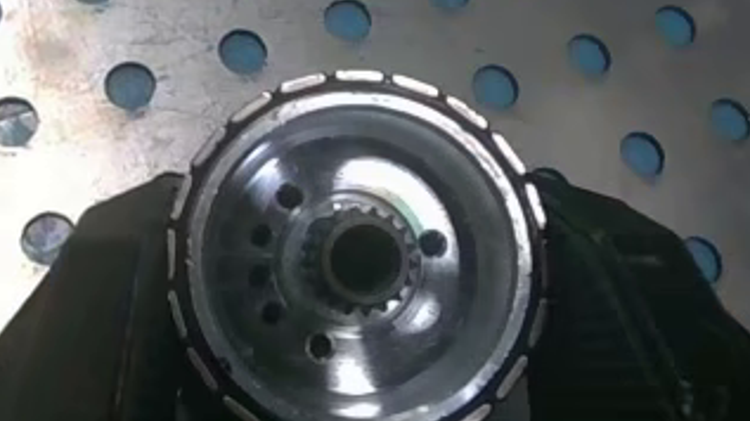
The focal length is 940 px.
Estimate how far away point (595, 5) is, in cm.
12.4
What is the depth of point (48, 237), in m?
0.105
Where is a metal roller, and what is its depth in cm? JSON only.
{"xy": [353, 261], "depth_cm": 9.4}
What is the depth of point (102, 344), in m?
0.078
